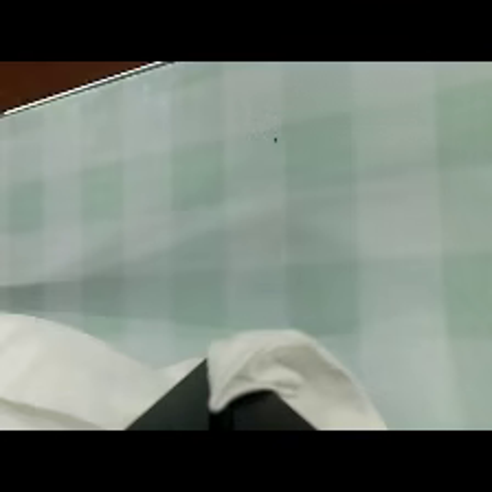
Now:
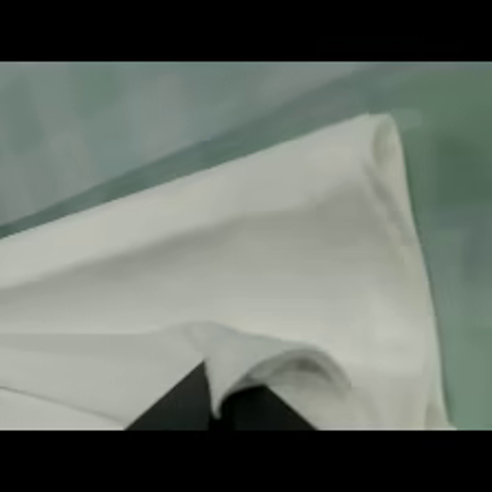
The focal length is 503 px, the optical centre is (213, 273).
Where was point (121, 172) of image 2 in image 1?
hidden
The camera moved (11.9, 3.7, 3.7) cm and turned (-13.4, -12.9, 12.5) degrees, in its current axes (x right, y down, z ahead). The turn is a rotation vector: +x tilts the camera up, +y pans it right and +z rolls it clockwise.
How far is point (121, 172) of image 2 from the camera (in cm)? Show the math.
Same point in image 1: hidden, so can't triangulate
Depth by eye ≈ 27.4 cm
